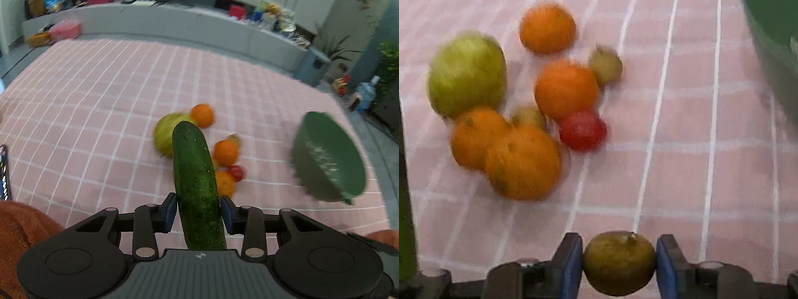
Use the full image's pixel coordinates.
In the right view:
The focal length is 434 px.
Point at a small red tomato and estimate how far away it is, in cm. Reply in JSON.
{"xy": [582, 130], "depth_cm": 26.8}
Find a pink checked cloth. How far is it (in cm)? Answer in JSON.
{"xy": [685, 157], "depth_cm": 26.0}
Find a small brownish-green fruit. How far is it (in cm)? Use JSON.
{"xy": [620, 264], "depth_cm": 12.1}
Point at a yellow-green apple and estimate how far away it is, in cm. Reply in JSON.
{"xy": [467, 82], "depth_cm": 28.9}
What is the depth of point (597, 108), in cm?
30.4
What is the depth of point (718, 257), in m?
0.215
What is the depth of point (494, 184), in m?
0.250
